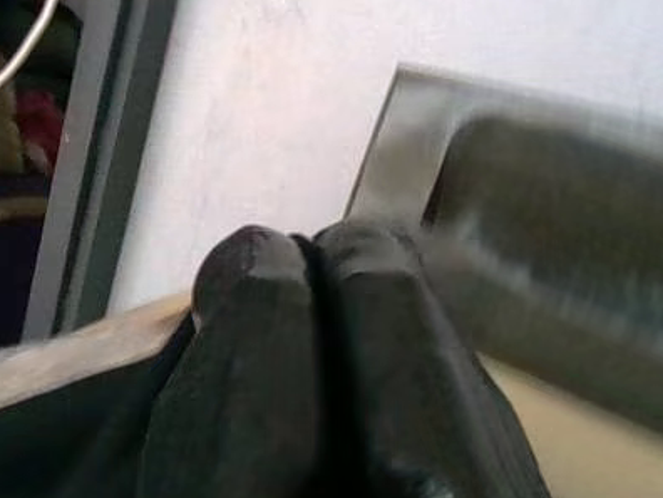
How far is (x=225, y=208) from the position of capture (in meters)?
0.689

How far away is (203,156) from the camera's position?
69.8 cm

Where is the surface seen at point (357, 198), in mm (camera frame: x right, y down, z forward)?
(17, -35, 465)

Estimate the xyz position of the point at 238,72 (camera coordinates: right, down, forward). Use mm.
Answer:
(-93, -176, 665)

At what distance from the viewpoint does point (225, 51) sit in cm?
66.9

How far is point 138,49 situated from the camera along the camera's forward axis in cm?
66.9

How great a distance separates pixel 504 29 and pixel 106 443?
517 mm

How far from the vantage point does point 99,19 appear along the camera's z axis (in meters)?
0.663

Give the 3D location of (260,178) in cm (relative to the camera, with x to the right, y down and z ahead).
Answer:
(-7.1, -7.0, 66.6)

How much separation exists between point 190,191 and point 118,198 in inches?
3.52

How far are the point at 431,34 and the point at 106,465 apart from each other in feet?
1.759

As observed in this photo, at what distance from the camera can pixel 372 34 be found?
592 millimetres

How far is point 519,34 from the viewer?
0.528 meters

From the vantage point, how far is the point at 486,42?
21.30 inches

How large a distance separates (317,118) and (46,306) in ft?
1.254

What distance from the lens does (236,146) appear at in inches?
26.60

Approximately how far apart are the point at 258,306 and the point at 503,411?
0.026 meters
